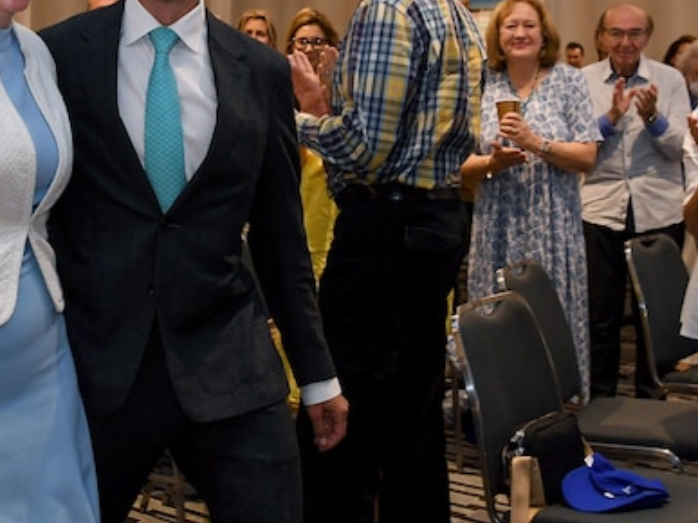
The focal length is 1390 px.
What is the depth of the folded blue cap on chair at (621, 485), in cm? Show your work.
Edge pixels: (574, 468), (659, 507)
Real size ≈ 21.6 cm
Size in the image = √((659 - 574)² + (507 - 468)²) = 94 px
Distance from the camera = focal length × real size / size in the image = 1390 × 21.6 / 94 = 319.4 cm
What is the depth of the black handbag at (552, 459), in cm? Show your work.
Edge pixels: (550, 412), (550, 504)
Real size ≈ 21.4 cm
Size in the image = 504 - 412 = 92 px
Distance from the camera = focal length × real size / size in the image = 1390 × 21.4 / 92 = 323.3 cm
